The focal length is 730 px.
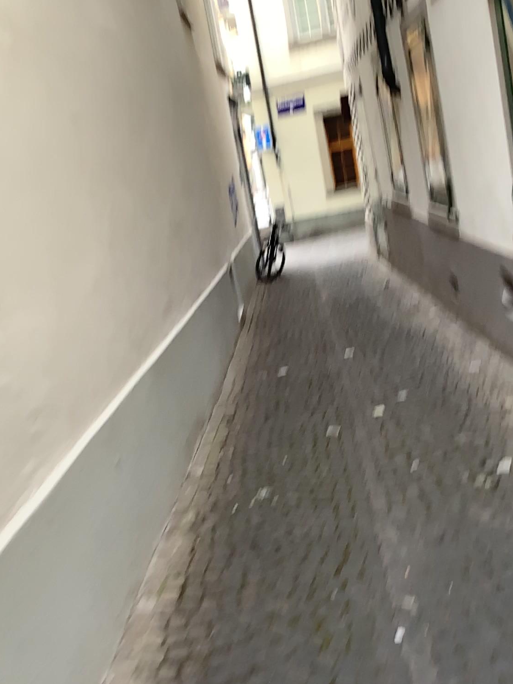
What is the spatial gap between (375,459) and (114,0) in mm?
3181

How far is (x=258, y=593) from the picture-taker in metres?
2.79

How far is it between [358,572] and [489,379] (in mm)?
2337

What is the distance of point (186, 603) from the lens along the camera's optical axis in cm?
278

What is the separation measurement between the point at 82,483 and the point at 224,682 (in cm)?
82

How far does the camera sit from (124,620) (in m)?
2.69

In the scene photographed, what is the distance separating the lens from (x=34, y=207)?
2624 millimetres

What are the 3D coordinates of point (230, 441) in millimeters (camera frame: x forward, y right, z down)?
(4557, -159, 621)

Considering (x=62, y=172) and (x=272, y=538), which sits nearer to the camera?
(x=62, y=172)

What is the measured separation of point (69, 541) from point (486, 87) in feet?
11.9

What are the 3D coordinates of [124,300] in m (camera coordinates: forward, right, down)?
(3.62, -0.65, -0.20)

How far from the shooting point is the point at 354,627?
2493 mm

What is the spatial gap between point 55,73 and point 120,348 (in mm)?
1218

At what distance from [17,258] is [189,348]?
2.33m

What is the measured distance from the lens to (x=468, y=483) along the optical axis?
134 inches

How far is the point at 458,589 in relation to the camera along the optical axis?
258cm

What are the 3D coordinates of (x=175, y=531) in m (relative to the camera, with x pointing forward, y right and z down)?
(3.40, -0.38, 0.88)

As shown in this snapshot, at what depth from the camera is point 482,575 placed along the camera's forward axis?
8.65ft

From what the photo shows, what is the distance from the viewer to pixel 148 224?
4.40 meters
